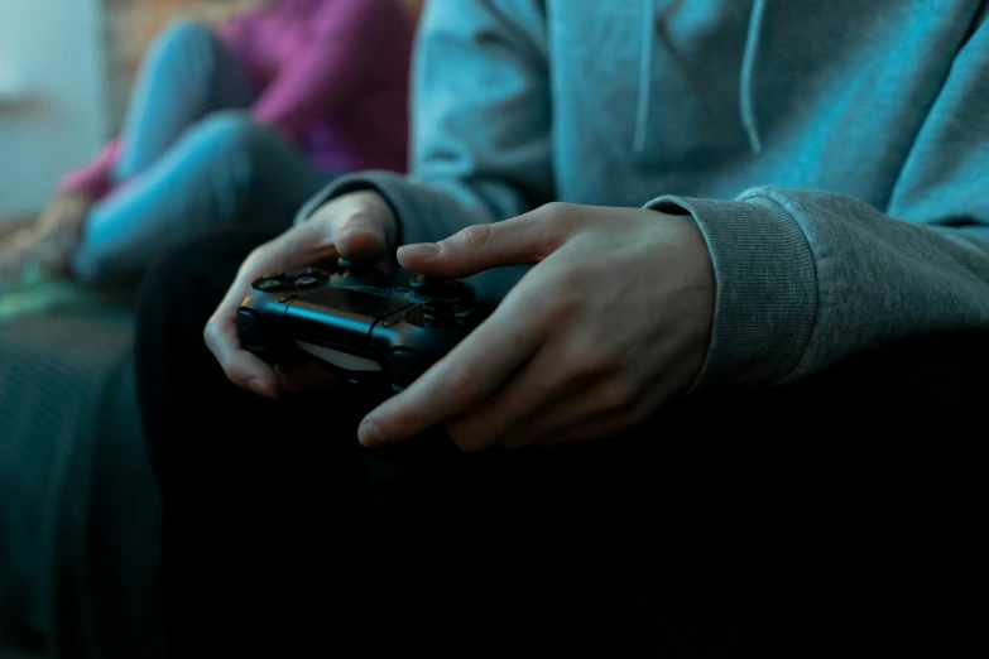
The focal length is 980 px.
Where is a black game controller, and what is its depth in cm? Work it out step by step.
Pixel: (359, 321)
Edge pixels: (238, 318), (480, 321)
Size in pixels = √((480 - 238)² + (321 - 318)²) = 242 px
Actual size ≈ 11.5 cm
Depth = focal length × actual size / size in pixels = 980 × 11.5 / 242 = 46.6 cm
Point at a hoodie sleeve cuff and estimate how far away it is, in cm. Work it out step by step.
Pixel: (754, 287)
Edge pixels: (739, 201), (769, 383)
Size in pixels = √((769 - 739)² + (383 - 201)²) = 184 px
Actual size ≈ 8.5 cm
Depth = focal length × actual size / size in pixels = 980 × 8.5 / 184 = 45.3 cm
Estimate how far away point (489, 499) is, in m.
0.493
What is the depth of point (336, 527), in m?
0.544
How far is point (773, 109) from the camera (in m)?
0.667
